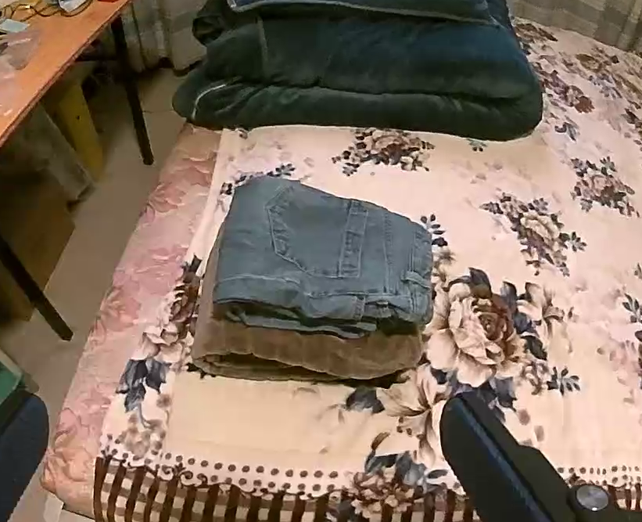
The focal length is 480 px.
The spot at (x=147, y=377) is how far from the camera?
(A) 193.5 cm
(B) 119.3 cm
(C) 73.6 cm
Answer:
(C)
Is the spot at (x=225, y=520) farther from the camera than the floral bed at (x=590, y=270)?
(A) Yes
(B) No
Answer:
(B)
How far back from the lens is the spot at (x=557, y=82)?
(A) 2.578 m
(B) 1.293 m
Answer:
(B)
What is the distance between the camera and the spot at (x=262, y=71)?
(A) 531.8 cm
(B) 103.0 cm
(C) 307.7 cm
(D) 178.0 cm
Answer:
(B)
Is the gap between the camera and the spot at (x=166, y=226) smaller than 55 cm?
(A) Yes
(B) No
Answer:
(B)
